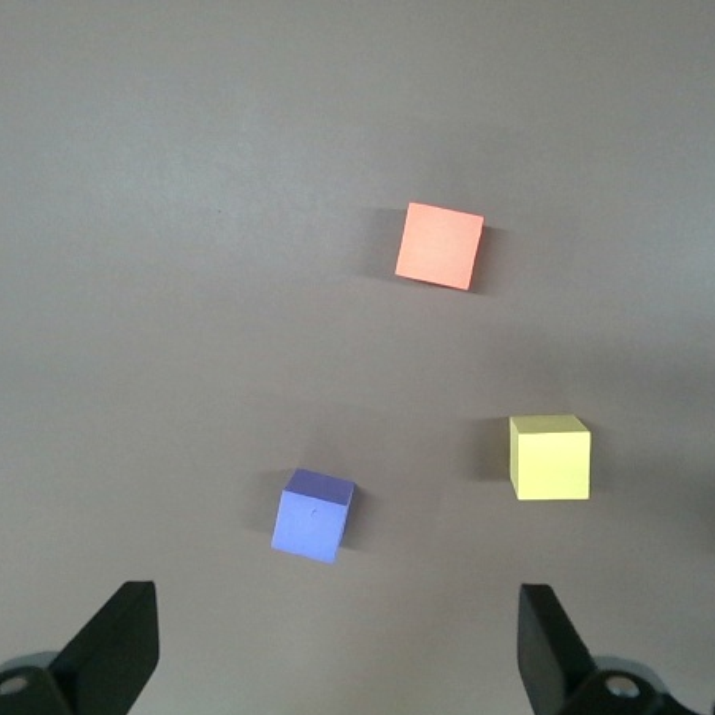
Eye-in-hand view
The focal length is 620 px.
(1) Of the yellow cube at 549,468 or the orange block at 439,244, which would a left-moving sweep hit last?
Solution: the orange block
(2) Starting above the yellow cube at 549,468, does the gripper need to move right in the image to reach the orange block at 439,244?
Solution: no
